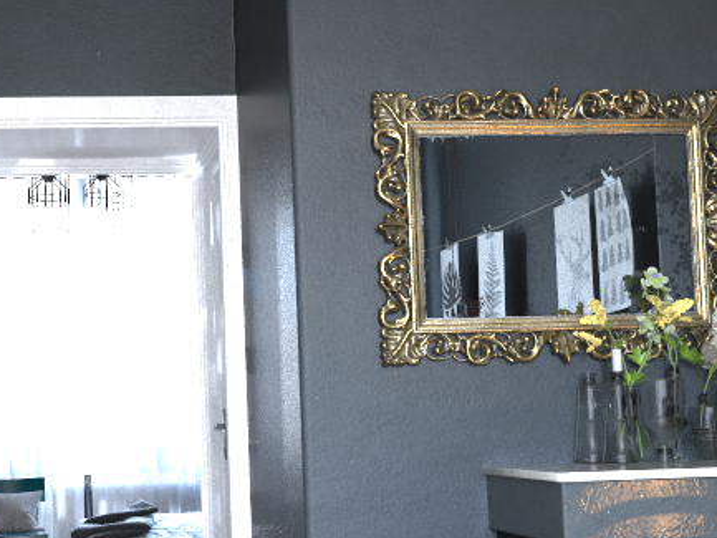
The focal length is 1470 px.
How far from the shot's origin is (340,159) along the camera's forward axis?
4.16 m

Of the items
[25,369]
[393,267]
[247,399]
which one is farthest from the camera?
[25,369]

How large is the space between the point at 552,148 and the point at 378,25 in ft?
1.98

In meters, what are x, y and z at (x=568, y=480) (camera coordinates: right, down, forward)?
(0.50, 0.51, 3.56)

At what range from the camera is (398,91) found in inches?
166

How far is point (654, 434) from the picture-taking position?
4.06 m

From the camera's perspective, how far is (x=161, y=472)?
952cm

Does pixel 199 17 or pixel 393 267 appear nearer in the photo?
pixel 393 267

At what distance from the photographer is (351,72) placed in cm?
419

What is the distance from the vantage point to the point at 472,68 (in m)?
4.27

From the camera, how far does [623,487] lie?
360cm

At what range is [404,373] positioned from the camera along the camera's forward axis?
4.13 meters

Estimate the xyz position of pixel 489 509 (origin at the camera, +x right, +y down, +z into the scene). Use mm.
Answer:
(361, 669, 4130)

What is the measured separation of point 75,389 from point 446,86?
5806mm

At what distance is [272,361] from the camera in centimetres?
456

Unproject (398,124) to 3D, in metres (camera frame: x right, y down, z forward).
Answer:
(0.11, -0.40, 4.17)

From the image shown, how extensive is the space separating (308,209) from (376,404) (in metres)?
0.58

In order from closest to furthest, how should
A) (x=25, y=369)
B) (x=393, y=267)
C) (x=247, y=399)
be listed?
(x=393, y=267), (x=247, y=399), (x=25, y=369)

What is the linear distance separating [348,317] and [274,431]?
24.1 inches

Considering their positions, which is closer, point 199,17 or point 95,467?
point 199,17

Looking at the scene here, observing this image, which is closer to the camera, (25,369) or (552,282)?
(552,282)

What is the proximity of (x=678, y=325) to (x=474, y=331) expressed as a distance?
591 millimetres

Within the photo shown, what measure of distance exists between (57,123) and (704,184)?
220 cm
